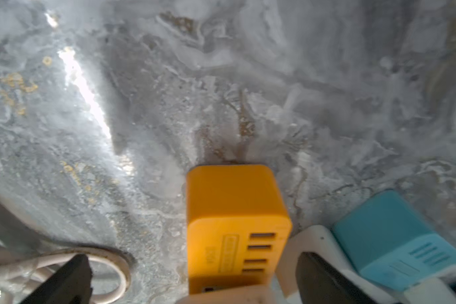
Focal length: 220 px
The orange socket strip at [240, 224] — how much sideways and how much up or down to line up? Measure in centimetres.
=> right by 1.9 and up by 1.4
How far in the gripper's pointing direction does the orange socket strip at [240, 224] lie beyond the fingertips? Measure in centimetres.
=> 1.0
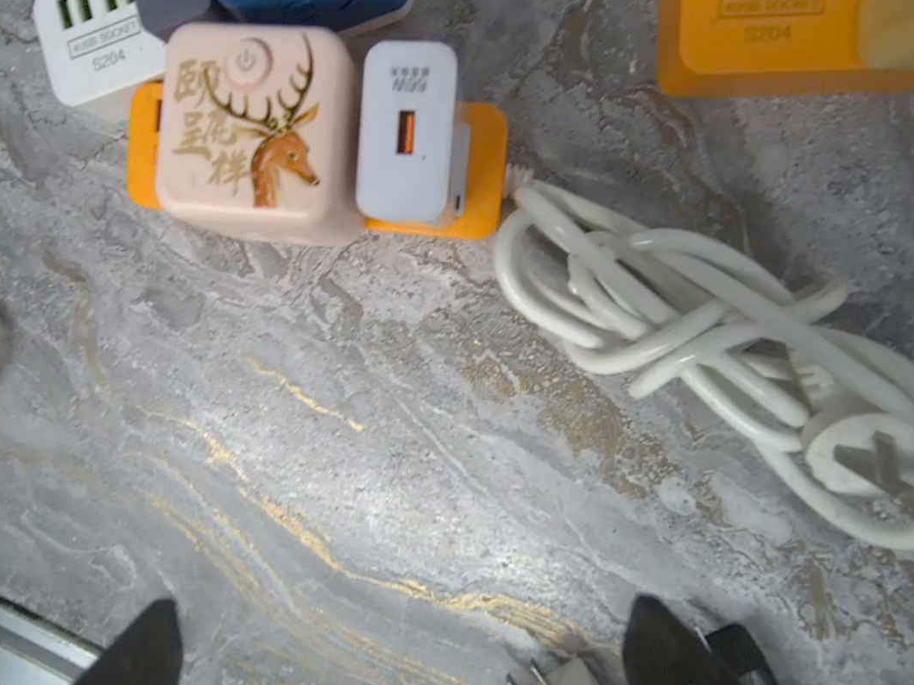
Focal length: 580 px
The white plug at [412, 133] — how much sideways and how much up or down to line up? Measure in centimetres.
=> left by 0.1 and up by 5.3
How far in the gripper's pointing direction does the cream cube socket at [257, 122] lie beyond the fingertips? Measure in centimetres.
=> 11.6
